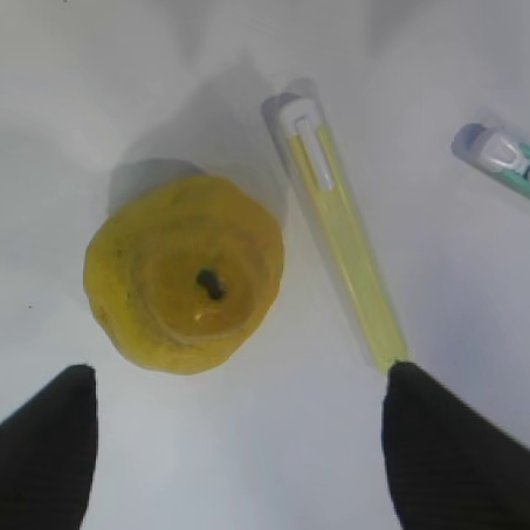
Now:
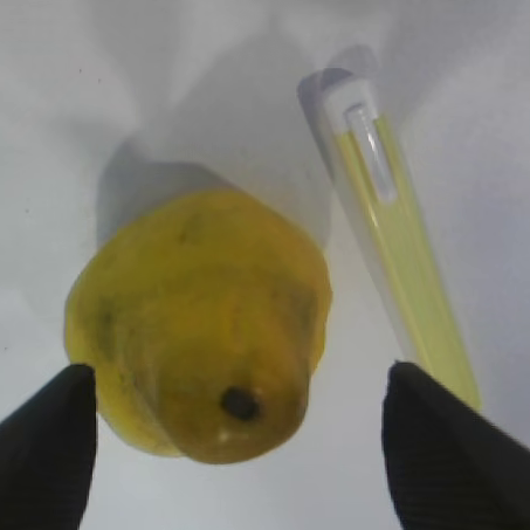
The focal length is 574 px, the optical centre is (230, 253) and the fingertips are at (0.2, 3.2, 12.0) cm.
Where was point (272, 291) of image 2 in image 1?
[238, 233]
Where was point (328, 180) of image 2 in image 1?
[285, 178]
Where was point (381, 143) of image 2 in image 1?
[321, 145]
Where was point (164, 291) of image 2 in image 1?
[160, 230]
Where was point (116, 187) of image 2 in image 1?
[124, 177]
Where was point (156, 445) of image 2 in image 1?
[152, 346]
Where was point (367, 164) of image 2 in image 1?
[311, 159]
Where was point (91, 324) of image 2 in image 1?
[107, 258]
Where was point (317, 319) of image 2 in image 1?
[271, 264]
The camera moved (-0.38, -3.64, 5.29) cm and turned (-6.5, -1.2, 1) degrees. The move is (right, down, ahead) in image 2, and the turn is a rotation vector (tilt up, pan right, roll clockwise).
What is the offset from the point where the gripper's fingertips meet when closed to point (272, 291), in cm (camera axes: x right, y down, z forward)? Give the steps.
Same point in image 1: (238, 233)
Lens distortion: small
Without the rotation = (238, 233) rotated by (6.5, 1.2, -1) degrees = (249, 167)
Shift in y = 167 − 291 = -124 px
Pixels from centre = 167 − 253 = -86 px
Depth = (focal length × move down − pixels from centre × move ahead) ÷ shift = (574 × (-3.64) − (-86) × 5.29) ÷ (-124) = (-2089.36 − (-454.94)) ÷ (-124) = -1634.42 ÷ (-124) = 13.2 cm
Right of the camera = (x − centre x) × depth ÷ focal length = (272 − 230) × 13.2 ÷ 574 = 1.0 cm
Down from the camera = (y − centre y) × depth ÷ focal length = (291 − 253) × 13.2 ÷ 574 = 0.9 cm
From the fingertips = (right, down, depth) − fingertips = (1.0, 0.9, 13.2) − (0.2, 3.2, 12.0) = (0.8, -2.3, 1.2) cm
Would the fingertips close on that exact spot? no
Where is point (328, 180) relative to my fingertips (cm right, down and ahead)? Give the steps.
Same point in image 1: (285, 178)
Lens distortion: small
Without the rotation = (285, 178) rotated by (6.5, 1.2, -1) degrees = (297, 109)
Shift in y = 109 − 180 = -71 px
Pixels from centre = 109 − 253 = -144 px
Depth = (focal length × move down − pixels from centre × move ahead) ÷ shift = (574 × (-3.64) − (-144) × 5.29) ÷ (-71) = (-2089.36 − (-761.76)) ÷ (-71) = -1327.6 ÷ (-71) = 18.7 cm
Right of the camera = (x − centre x) × depth ÷ focal length = (328 − 230) × 18.7 ÷ 574 = 3.2 cm
Down from the camera = (y − centre y) × depth ÷ focal length = (180 − 253) × 18.7 ÷ 574 = -2.4 cm
From the fingertips = (right, down, depth) − fingertips = (3.2, -2.4, 18.7) − (0.2, 3.2, 12.0) = (3.0, -5.6, 6.7) cm
Would the fingertips close on that exact spot? no
